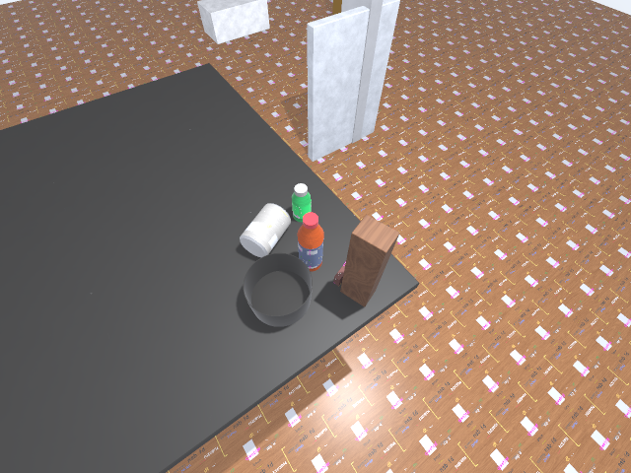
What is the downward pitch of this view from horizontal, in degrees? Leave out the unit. 57
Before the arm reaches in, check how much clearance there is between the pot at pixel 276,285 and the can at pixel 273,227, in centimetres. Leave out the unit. 2.6
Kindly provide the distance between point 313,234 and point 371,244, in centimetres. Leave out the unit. 15.0
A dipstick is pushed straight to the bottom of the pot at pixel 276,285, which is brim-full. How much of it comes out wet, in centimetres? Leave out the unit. 7.1
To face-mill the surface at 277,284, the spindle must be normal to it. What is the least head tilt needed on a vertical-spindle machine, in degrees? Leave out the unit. 0
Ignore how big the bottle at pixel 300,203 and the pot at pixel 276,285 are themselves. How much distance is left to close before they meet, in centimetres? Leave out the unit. 13.5
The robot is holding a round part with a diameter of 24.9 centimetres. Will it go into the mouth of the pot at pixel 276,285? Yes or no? No
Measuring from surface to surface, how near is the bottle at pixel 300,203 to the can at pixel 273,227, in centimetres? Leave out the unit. 2.4
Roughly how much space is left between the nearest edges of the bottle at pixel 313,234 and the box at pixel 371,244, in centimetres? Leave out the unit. 7.0
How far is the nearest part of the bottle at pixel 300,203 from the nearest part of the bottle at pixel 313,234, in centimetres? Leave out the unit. 8.6
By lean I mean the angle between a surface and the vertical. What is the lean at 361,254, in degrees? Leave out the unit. 0
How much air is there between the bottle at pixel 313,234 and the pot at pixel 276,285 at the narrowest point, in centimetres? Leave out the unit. 1.5
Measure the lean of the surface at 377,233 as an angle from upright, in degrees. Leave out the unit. 90
